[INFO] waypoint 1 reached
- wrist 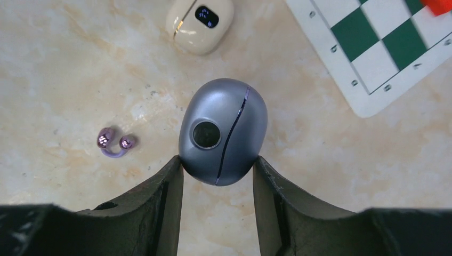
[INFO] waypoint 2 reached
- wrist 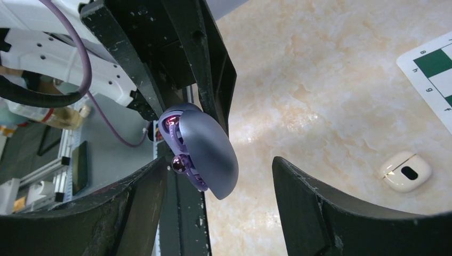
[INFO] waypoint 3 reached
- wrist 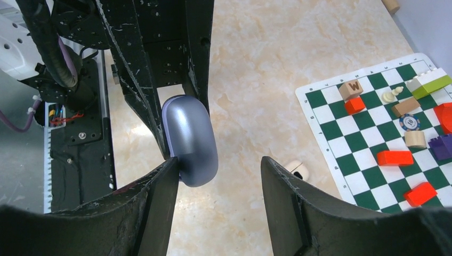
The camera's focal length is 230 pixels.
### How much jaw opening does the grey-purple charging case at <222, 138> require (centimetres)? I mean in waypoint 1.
4.6

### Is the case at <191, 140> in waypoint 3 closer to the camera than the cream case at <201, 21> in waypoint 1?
yes

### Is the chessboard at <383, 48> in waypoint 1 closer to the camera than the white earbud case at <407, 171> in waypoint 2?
yes

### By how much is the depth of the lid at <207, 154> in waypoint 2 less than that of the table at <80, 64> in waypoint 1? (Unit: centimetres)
6.1

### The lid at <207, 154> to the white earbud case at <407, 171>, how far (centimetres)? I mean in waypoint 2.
30.2

